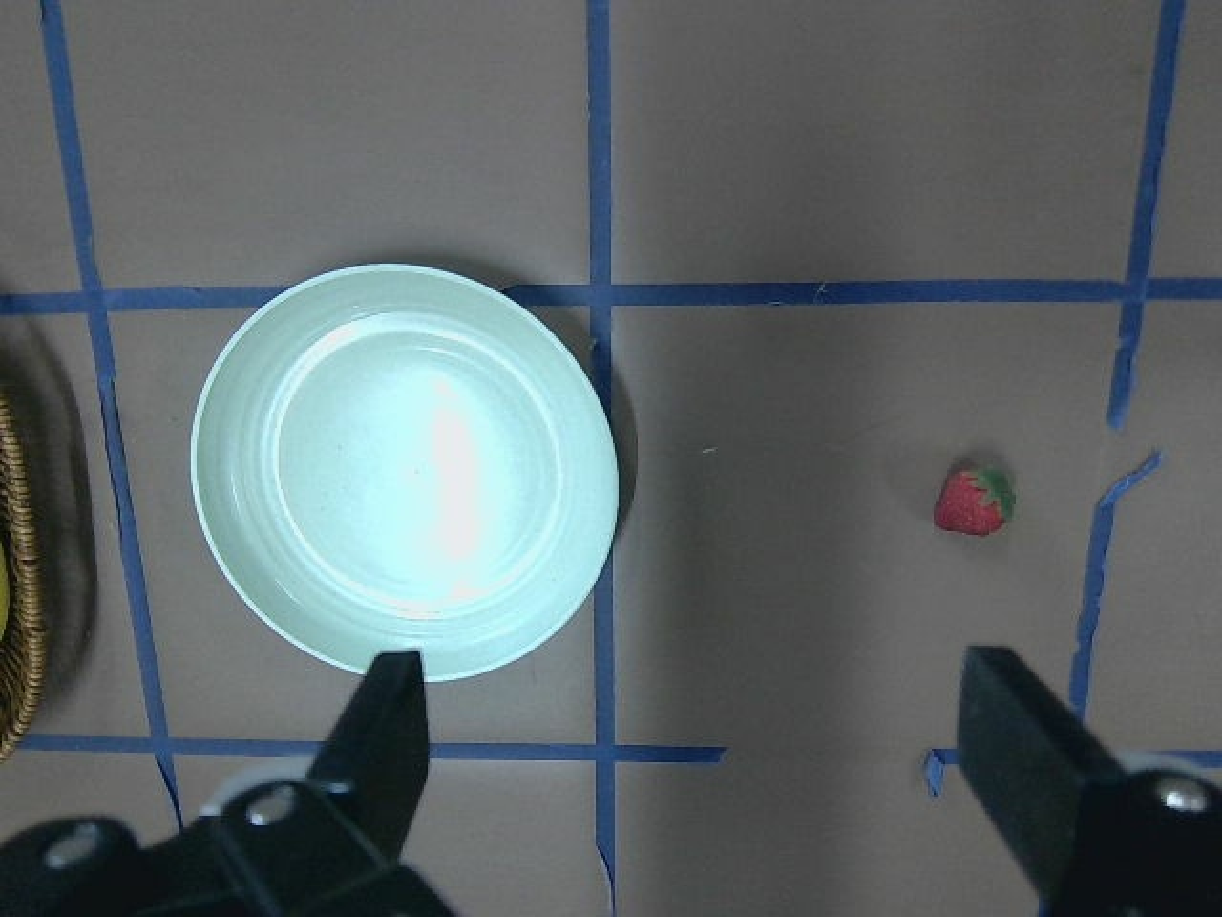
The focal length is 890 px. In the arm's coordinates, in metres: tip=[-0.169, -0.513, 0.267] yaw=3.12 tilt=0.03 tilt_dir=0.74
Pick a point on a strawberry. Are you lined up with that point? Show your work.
Strawberry: pixel (978, 495)
Going straight down, the gripper lands at: (676, 410)
Offset right in the picture ≈ 0.132 m
Offset up in the picture ≈ -0.034 m
Picture right, in the arm's axes = (cos(yaw), sin(yaw)) = (cos(3.12), sin(3.12)) = (-1.000, 0.022)
Picture up, in the arm's axes = (-sin(yaw), cos(yaw)) = (-0.022, -1.000)
Move = offset right * picture right + offset up * picture up = 0.132 * (-1.000, 0.022) + (-0.034) * (-0.022, -1.000) = (-0.131, 0.037) m
Target = tip + move = (-0.169, -0.513) + (-0.131, 0.037) = (-0.300, -0.476) m
Length of the move = sqrt((-0.131)^2 + 0.037^2) = 0.136 m
Lined up (within 0.02 m)? 0.136 >= 0.02, so no
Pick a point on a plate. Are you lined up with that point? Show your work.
Plate: pixel (405, 482)
Going straight down, the gripper lands at: (676, 410)
Offset right in the picture ≈ -0.129 m
Offset up in the picture ≈ -0.033 m
Picture right, in the arm's axes = (cos(yaw), sin(yaw)) = (cos(3.12), sin(3.12)) = (-1.000, 0.022)
Picture up, in the arm's axes = (-sin(yaw), cos(yaw)) = (-0.022, -1.000)
Move = offset right * picture right + offset up * picture up = -0.129 * (-1.000, 0.022) + (-0.033) * (-0.022, -1.000) = (0.130, 0.030) m
Target = tip + move = (-0.169, -0.513) + (0.130, 0.030) = (-0.039, -0.483) m
Length of the move = sqrt(0.130^2 + 0.030^2) = 0.133 m
Lined up (within 0.02 m)? 0.133 >= 0.02, so no
